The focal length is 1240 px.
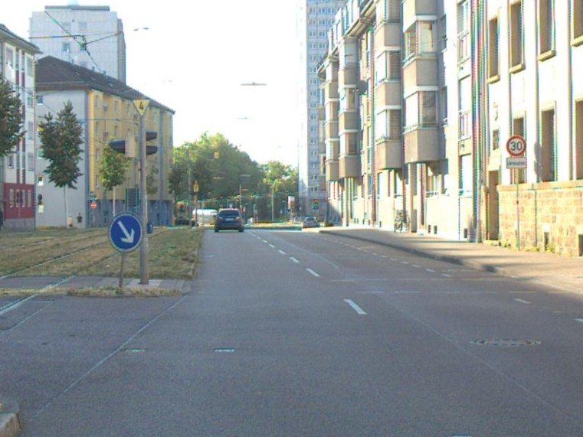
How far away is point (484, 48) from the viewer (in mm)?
42240

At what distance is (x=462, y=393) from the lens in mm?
10002

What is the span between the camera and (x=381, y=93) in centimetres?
6164

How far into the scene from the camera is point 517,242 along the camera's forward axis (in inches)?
1496

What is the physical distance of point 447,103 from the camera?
50154mm

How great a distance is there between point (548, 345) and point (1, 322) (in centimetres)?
671

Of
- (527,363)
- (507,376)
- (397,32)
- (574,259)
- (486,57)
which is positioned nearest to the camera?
(507,376)

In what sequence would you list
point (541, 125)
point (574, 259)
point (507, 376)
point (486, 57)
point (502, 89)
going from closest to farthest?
1. point (507, 376)
2. point (574, 259)
3. point (541, 125)
4. point (502, 89)
5. point (486, 57)

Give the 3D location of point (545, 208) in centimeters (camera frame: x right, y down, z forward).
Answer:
(707, -27, 3473)

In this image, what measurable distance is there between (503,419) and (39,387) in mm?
3681

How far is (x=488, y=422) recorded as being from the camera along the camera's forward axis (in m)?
8.74

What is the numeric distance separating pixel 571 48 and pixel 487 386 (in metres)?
23.2

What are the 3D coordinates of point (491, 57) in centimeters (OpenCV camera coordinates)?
(674, -520, 4180)

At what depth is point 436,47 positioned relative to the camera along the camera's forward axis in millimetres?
50617

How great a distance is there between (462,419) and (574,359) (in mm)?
3711

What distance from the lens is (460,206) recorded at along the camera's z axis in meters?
46.3

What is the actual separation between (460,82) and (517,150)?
34.8 feet

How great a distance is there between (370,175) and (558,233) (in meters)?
41.2

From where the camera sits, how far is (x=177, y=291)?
70.9ft

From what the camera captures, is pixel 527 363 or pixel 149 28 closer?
pixel 527 363

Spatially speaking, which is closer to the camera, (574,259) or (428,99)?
(574,259)

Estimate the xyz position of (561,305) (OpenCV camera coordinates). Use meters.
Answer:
(4.16, 1.28, 19.26)

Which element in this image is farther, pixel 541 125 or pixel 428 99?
pixel 428 99
